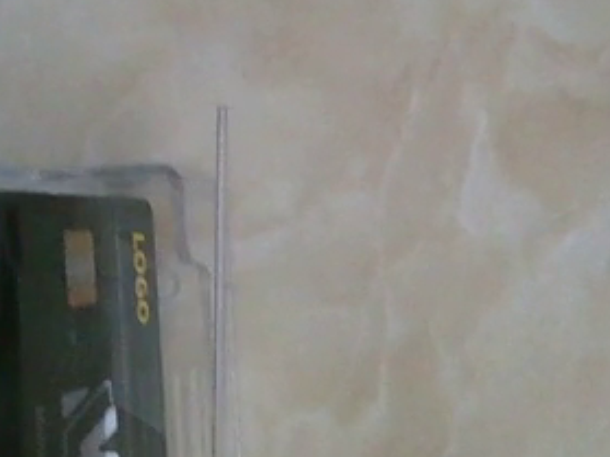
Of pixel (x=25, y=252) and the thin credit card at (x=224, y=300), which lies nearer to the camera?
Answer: Closer: pixel (x=25, y=252)
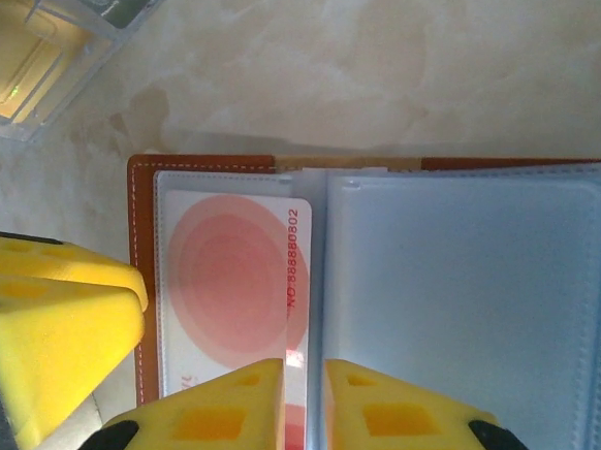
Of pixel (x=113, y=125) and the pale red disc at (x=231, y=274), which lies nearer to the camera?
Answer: Closer: the pale red disc at (x=231, y=274)
